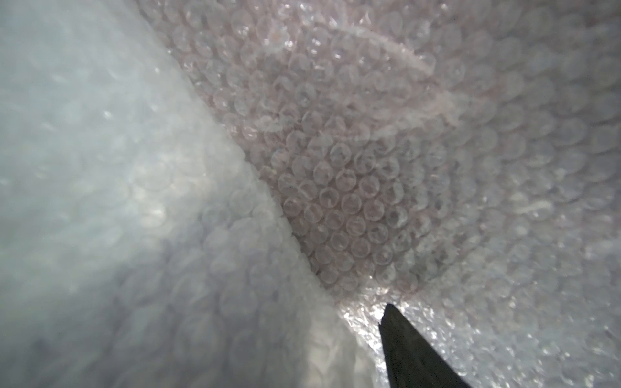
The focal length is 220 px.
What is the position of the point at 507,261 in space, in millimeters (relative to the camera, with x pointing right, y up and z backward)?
(89, -29, -95)

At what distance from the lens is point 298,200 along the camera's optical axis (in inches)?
4.08

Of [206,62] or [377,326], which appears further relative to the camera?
[377,326]

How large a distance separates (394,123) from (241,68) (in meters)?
0.067

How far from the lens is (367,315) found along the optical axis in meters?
0.114

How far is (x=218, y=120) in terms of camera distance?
96mm

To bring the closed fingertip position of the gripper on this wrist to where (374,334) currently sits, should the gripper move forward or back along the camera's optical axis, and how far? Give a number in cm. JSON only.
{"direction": "forward", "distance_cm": 2.1}

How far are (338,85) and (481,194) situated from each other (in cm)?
7.3

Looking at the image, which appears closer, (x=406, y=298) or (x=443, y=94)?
(x=443, y=94)

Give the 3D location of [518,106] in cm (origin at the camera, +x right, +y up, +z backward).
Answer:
(8.0, 2.9, -8.1)

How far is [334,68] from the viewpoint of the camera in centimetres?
8.7

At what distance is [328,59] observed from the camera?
87 mm

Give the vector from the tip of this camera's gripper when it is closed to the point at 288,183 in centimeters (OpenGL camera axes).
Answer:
(-0.8, 5.4, -0.7)

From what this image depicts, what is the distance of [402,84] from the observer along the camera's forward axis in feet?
0.279

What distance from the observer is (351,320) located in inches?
4.56

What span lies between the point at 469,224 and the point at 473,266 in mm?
20

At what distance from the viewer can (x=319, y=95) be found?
0.090 meters

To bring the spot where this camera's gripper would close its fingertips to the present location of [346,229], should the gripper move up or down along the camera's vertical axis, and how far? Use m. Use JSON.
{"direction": "up", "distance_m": 0.034}

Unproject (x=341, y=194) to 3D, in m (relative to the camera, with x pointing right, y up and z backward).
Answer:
(0.017, -0.001, -0.100)

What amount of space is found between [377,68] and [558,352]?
146 mm

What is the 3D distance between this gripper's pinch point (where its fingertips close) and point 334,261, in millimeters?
27

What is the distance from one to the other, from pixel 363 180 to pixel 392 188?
0.013m

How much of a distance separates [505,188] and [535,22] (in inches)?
2.17

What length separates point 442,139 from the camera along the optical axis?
8.8 cm

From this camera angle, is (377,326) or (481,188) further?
(377,326)
